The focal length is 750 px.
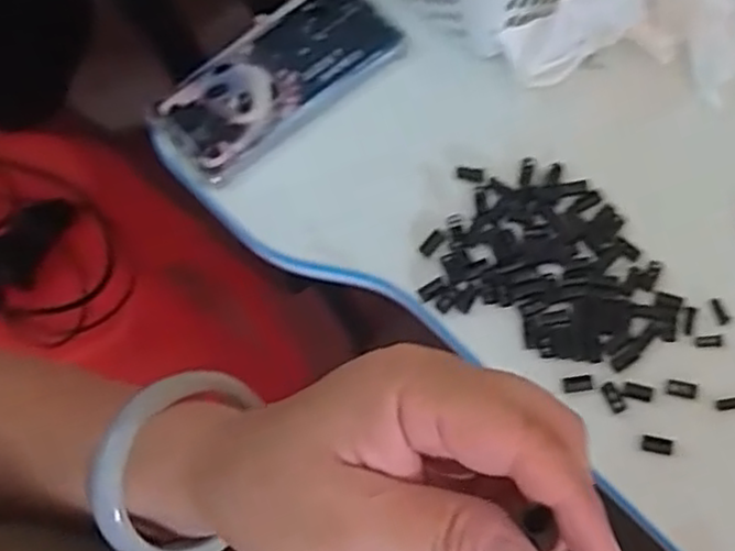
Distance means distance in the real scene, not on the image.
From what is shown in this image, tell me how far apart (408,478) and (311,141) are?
358 mm

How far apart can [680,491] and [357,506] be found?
25.3 centimetres

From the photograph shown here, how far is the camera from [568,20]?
0.48 m

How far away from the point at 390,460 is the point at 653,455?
239 millimetres

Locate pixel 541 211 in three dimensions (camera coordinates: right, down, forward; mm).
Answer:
(111, -39, 466)

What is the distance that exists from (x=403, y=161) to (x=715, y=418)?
25.7cm

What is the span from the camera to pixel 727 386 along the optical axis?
1.292ft

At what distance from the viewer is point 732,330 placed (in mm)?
407

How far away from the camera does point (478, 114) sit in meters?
0.51

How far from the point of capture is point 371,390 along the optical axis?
21.1 cm

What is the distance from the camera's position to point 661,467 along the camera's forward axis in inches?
15.11

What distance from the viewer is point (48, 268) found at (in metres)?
0.75

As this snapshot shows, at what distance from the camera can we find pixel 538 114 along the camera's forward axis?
493 mm

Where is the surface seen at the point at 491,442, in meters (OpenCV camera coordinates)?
(0.033, 0.045, 0.194)

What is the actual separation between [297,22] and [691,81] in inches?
10.73

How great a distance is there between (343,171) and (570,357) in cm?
19.6

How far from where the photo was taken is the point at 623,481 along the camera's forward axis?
386 mm

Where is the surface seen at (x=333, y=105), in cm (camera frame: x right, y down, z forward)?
(-1.6, -11.1, 53.9)
